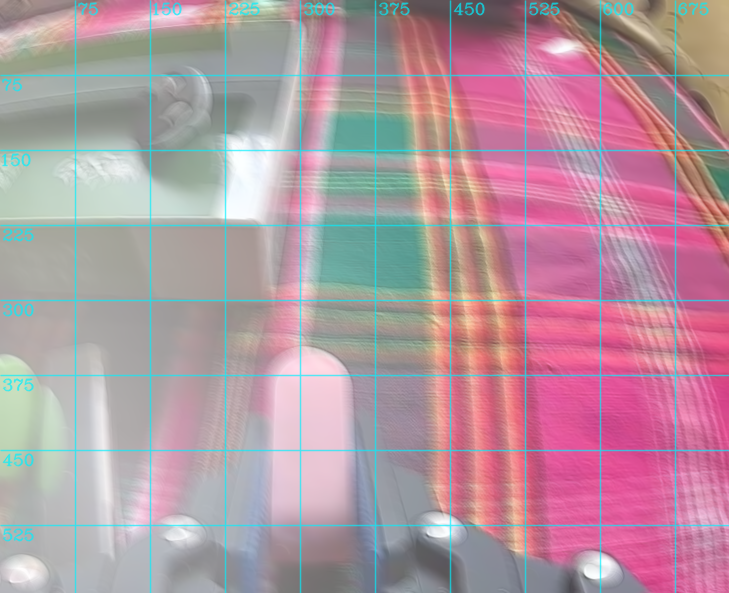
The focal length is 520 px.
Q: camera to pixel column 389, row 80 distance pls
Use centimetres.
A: 26.0 centimeters
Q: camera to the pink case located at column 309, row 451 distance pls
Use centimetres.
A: 10.3 centimeters
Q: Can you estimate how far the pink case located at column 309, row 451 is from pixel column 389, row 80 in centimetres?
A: 21.8 centimeters
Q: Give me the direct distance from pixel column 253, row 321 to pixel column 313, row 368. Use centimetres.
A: 4.7 centimeters
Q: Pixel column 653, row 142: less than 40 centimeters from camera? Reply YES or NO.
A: YES
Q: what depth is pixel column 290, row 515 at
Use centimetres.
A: 9.7 centimeters
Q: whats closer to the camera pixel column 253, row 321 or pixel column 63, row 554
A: pixel column 63, row 554
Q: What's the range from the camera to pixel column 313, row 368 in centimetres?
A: 11.2 centimeters
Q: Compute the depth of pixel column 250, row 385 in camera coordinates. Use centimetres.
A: 13.9 centimeters
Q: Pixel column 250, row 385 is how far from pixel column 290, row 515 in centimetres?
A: 5.0 centimeters
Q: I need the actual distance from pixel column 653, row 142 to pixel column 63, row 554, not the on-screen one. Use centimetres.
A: 31.5 centimeters
